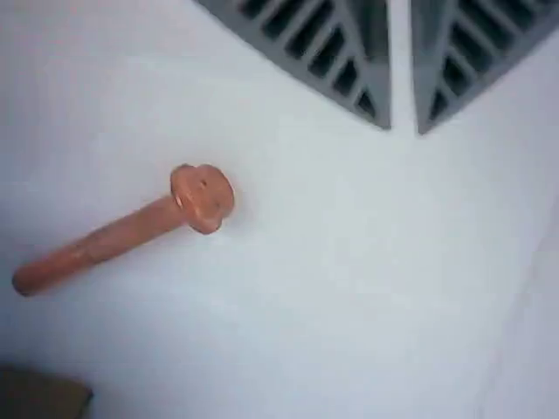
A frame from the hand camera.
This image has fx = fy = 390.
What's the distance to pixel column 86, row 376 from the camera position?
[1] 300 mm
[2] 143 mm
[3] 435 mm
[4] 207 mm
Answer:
[4] 207 mm
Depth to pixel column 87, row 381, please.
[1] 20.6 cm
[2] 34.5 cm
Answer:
[1] 20.6 cm
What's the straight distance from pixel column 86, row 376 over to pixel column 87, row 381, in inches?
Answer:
0.1 in
